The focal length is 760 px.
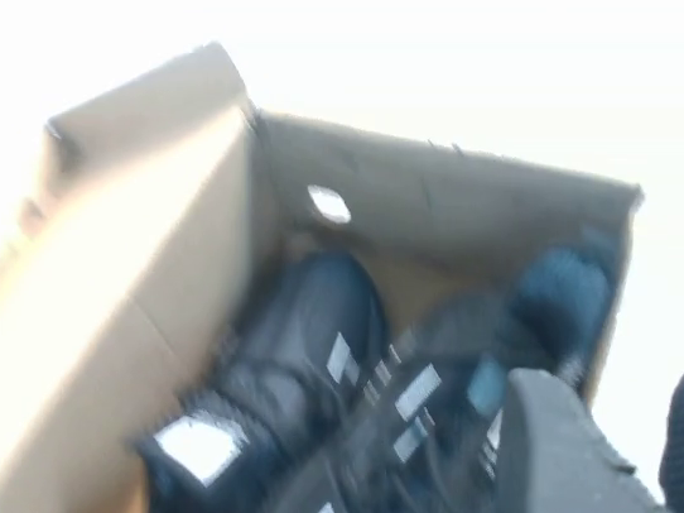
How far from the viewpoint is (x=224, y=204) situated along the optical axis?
413 mm

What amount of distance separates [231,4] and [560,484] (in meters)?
0.639

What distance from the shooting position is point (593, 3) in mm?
603

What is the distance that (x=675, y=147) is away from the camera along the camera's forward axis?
51.7 cm

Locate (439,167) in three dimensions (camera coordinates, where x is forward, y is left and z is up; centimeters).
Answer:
(39.1, -5.0, 4.5)

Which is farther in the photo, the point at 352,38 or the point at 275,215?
the point at 352,38

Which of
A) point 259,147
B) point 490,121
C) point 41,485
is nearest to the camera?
point 41,485

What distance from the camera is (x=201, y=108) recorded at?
1.398 ft

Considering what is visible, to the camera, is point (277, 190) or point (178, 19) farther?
point (178, 19)

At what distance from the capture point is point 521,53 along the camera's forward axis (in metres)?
0.583

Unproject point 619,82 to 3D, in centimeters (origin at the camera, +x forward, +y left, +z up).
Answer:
(55.4, -19.5, 12.3)

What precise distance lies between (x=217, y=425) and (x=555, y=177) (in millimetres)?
197

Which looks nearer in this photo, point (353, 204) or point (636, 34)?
point (353, 204)

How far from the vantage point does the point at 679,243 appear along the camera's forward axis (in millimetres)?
476

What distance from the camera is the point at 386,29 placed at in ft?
2.025

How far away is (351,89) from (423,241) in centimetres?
18.8

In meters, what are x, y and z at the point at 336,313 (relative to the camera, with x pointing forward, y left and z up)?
(0.413, 0.003, -0.031)

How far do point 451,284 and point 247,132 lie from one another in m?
0.151

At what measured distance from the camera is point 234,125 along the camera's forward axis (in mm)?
409

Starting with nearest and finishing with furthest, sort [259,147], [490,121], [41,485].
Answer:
[41,485]
[259,147]
[490,121]

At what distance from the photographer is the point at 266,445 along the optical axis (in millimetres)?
355

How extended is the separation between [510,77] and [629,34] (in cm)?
9.4

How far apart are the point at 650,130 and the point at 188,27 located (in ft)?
1.233
